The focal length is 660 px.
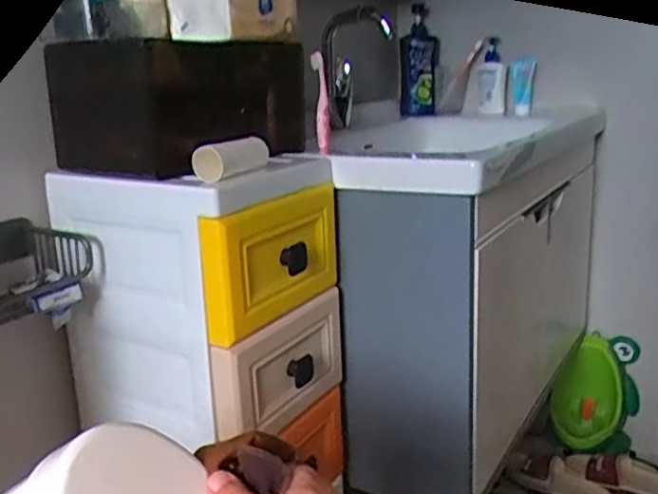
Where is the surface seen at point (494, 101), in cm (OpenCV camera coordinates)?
(33.8, -29.8, 134.9)

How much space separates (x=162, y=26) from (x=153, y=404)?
0.47 metres

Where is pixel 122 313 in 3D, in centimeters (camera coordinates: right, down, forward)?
(-25.5, 8.2, 81.3)

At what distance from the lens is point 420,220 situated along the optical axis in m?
0.83

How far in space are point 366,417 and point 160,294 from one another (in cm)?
36.9

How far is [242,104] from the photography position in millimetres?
874

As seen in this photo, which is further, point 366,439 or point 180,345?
point 366,439

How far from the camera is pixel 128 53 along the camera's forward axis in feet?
2.31

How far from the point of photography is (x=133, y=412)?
33.50 inches

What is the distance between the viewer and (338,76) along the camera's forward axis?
1.22 meters

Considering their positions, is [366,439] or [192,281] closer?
[192,281]

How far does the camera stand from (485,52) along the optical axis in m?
1.30

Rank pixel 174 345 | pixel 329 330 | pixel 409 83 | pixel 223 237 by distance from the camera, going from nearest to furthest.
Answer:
pixel 223 237 < pixel 174 345 < pixel 329 330 < pixel 409 83

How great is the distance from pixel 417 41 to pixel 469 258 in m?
0.77

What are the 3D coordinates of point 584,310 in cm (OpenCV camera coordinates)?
(53.2, 13.2, 137.3)

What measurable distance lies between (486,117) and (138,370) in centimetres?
92.1

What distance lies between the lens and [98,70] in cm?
73.5

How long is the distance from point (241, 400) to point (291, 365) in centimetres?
10.6

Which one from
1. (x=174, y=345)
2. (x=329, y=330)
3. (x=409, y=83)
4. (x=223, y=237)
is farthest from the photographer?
(x=409, y=83)

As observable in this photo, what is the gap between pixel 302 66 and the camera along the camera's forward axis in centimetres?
88.6

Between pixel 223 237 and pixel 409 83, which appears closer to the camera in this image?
pixel 223 237

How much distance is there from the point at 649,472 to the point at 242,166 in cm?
122.3

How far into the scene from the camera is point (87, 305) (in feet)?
2.76
